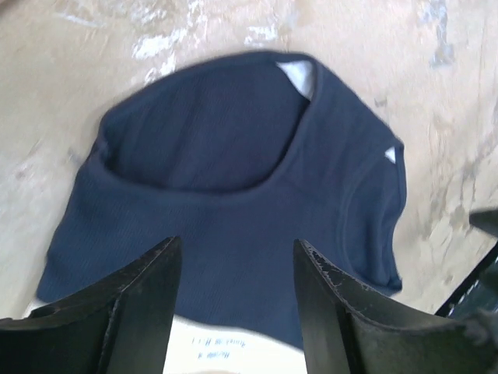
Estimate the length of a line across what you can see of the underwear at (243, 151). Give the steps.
Actual size: about 19.9 cm
Edges: (212, 324), (262, 50)
Apparent size = sqrt((262 - 212)^2 + (324 - 50)^2) = 279 px
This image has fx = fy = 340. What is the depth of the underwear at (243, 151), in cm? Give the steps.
Distance from the camera = focal length * actual size / apparent size = 340 * 19.9 / 279 = 24.3 cm
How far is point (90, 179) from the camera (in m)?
0.197
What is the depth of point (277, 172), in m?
0.246
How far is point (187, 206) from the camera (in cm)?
22.5
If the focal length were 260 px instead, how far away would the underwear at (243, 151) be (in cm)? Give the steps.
Distance from the camera = focal length * actual size / apparent size = 260 * 19.9 / 279 = 18.5 cm
